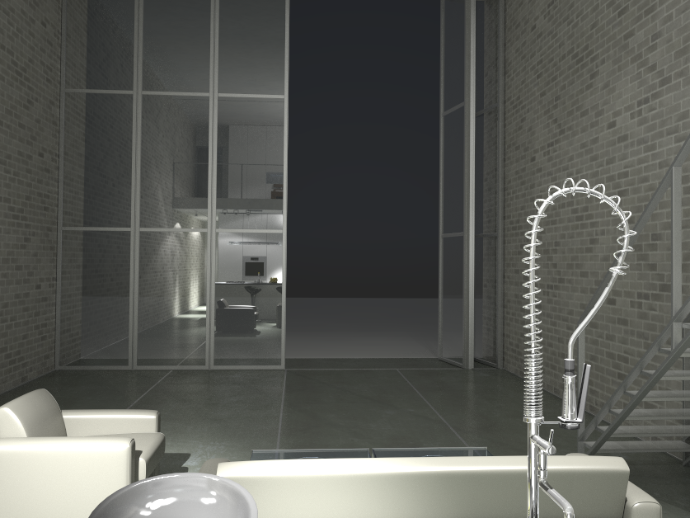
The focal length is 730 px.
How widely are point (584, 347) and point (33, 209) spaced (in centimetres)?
719

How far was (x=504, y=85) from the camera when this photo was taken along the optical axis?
1094 centimetres

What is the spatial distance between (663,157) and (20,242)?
737 cm

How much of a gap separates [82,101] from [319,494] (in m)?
8.87

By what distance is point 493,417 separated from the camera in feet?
24.4

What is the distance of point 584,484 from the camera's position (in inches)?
126

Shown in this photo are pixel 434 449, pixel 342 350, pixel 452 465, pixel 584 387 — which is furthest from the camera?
pixel 342 350

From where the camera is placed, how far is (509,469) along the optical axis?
10.3ft

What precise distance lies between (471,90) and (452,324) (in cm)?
359

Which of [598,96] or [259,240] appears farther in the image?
[259,240]

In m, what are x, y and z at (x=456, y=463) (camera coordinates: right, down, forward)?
(0.48, 0.88, 3.17)

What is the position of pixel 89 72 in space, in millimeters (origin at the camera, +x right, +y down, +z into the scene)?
(-3666, -2669, 10534)

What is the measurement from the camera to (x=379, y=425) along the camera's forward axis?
7.09 m

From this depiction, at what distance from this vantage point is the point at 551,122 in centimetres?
891

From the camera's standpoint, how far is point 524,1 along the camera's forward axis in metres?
9.99

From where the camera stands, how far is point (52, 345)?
10381 mm

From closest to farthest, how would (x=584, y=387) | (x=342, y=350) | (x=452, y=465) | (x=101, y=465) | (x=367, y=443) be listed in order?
(x=584, y=387), (x=452, y=465), (x=101, y=465), (x=367, y=443), (x=342, y=350)

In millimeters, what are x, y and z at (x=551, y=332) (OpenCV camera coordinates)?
(2516, 897, 8848)

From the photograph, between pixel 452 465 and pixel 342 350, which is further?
pixel 342 350

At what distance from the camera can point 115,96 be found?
1056 cm

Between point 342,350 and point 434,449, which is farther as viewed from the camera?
point 342,350

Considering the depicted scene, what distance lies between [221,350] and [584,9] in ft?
21.6

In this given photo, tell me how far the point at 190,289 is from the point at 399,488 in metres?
7.88
